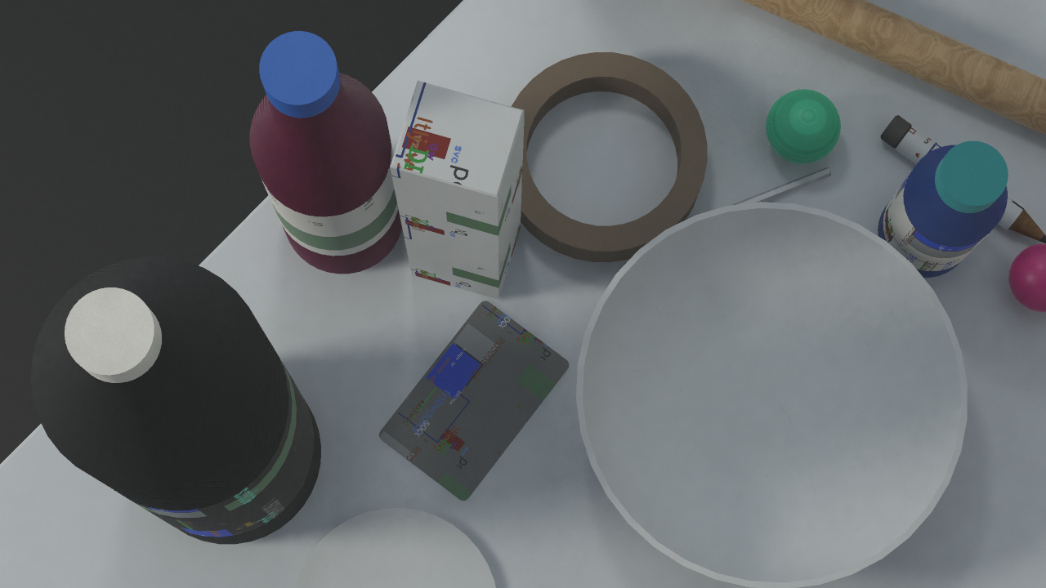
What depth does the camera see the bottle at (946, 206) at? 91.7 centimeters.
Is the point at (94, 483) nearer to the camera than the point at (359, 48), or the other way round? The point at (94, 483).
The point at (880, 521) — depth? 95.3 centimeters.
